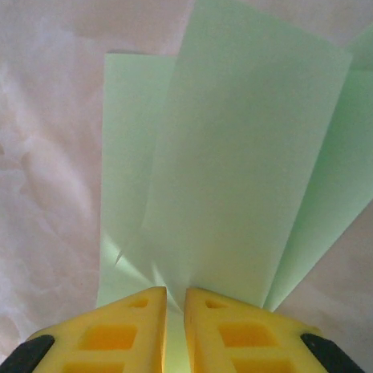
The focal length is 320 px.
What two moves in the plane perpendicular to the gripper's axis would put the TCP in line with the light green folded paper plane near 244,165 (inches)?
right: 0.6 and up: 1.8
